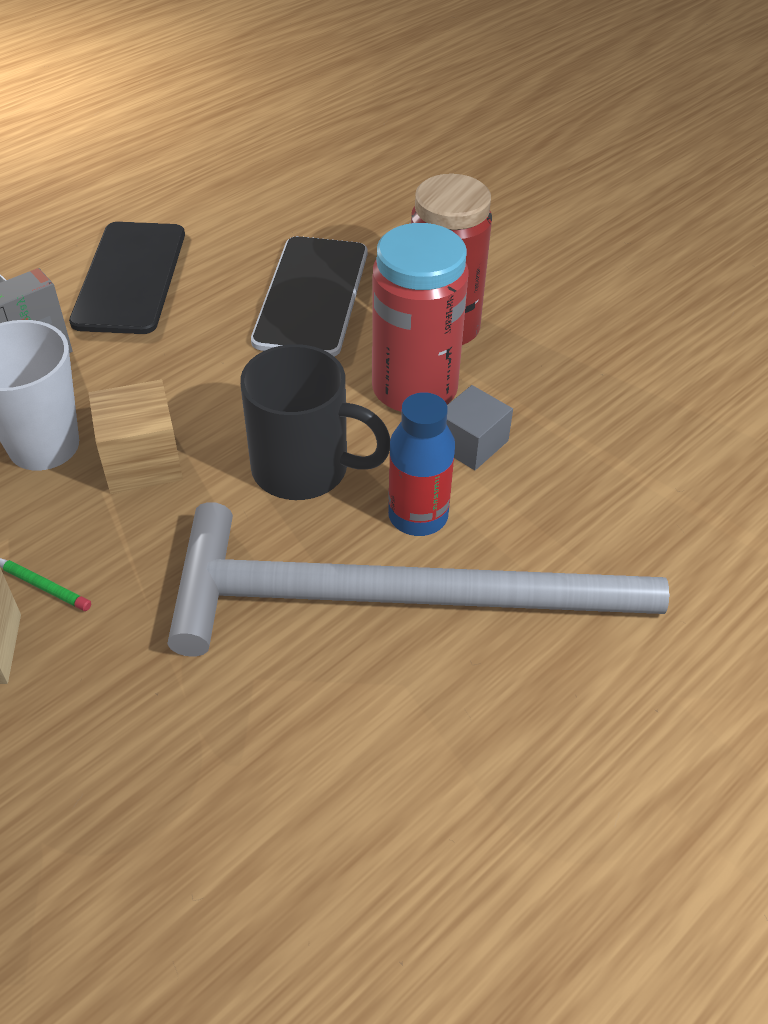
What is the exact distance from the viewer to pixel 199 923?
55.7 centimetres

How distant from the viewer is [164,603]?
2.277 ft

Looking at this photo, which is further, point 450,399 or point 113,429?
point 450,399

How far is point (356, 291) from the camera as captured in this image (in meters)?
0.913

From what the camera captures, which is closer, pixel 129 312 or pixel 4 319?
pixel 4 319

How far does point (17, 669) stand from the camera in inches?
25.94

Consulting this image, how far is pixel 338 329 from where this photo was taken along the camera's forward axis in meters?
0.872

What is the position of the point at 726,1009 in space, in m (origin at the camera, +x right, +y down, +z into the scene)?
(0.177, 0.258, 0.532)

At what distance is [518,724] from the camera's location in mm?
638

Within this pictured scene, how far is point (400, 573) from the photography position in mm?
682

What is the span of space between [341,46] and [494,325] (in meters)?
0.539

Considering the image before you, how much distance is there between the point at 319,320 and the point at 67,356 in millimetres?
236

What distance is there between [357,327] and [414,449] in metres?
0.245

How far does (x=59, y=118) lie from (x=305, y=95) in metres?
0.269

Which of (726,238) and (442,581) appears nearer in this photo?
(442,581)

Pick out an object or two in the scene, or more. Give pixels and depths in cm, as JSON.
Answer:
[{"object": "block", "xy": [478, 426], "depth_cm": 75.8}, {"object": "bottle", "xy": [421, 466], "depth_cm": 68.1}]

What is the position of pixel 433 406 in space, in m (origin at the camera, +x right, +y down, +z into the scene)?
(0.032, -0.069, 0.671)

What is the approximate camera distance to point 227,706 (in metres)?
0.643
